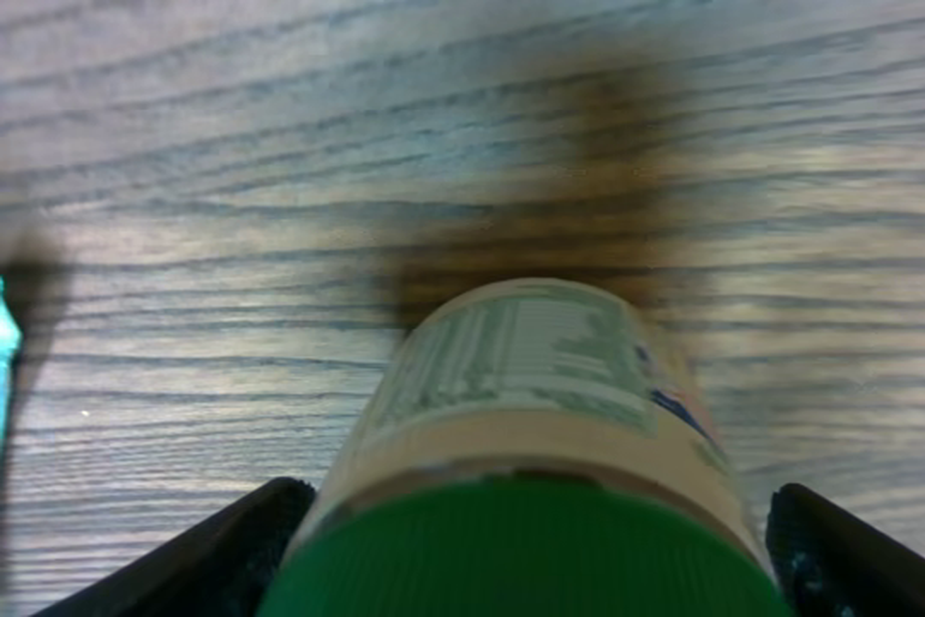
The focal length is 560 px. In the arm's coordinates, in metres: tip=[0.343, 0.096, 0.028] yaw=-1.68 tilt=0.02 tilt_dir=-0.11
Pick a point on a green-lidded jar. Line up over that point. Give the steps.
Green-lidded jar: at (531, 496)
Where the gripper would land: (543, 402)
Offset right in the image ~ -0.001 m
Offset up in the image ~ 0.029 m (measured parallel to the ground, though from here the point appears below the landing spot)
Image right, in the arm's axes = (cos(yaw), sin(yaw)) = (cos(-1.68), sin(-1.68)) = (-0.109, -0.994)
Image up, in the arm's axes = (-sin(yaw), cos(yaw)) = (0.994, -0.109)
Move = offset right * image right + offset up * image up = -0.001 * (-0.109, -0.994) + 0.029 * (0.994, -0.109) = (0.029, -0.002) m
New position = tip + move = (0.343, 0.096) + (0.029, -0.002) = (0.372, 0.094) m
Length of the move = sqrt(0.029**2 + (-0.002)**2) = 0.029 m
Lined up already (within 0.02 m)? 0.029 >= 0.02, so no
